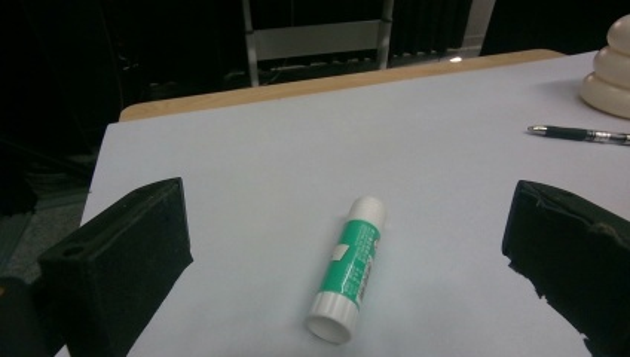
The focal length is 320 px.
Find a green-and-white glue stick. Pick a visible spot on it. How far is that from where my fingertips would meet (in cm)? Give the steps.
Where the fingertips would meet: pixel (342, 200), depth ≈ 11.4 cm
Green-and-white glue stick: pixel (351, 268), depth ≈ 18.3 cm
Forward = object depth − fingertip depth = 18.3 − 11.4 = 6.9 cm
Right of the fingertips ≈ 1.1 cm
Down from the fingertips ≈ 4.3 cm
Distance = √(forward² + right² + down²) = √(6.9² + 1.1² + 4.3²) = 8.2 cm
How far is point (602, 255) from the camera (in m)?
0.061
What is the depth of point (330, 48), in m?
1.786
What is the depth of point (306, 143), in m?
0.334
